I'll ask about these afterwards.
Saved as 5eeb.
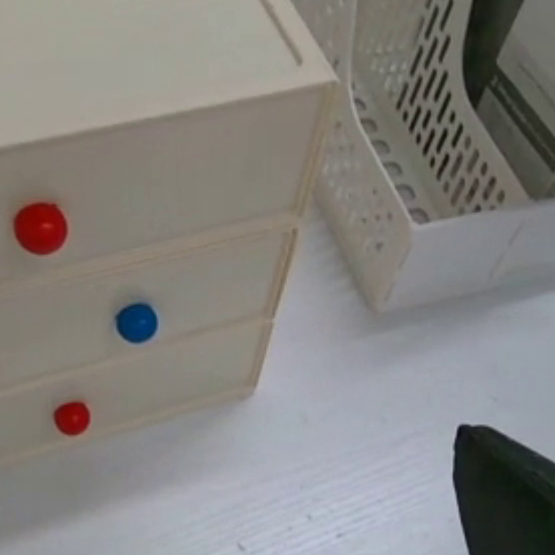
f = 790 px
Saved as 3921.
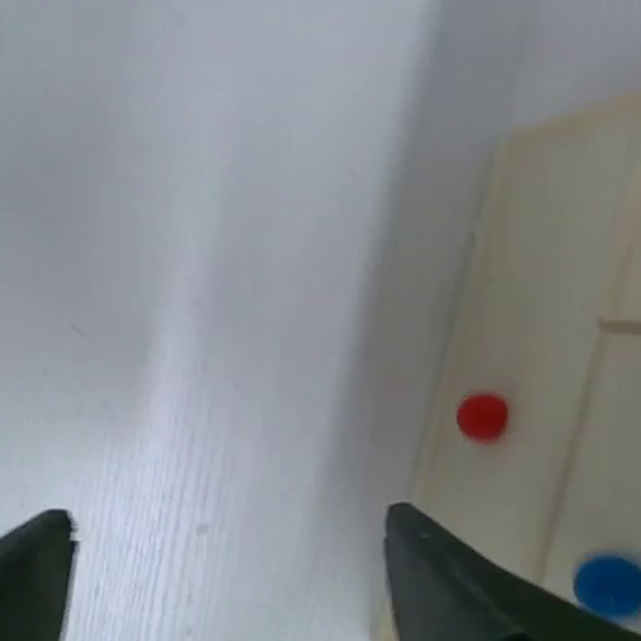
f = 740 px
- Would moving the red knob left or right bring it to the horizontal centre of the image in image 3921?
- Left
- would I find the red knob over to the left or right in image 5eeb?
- Left
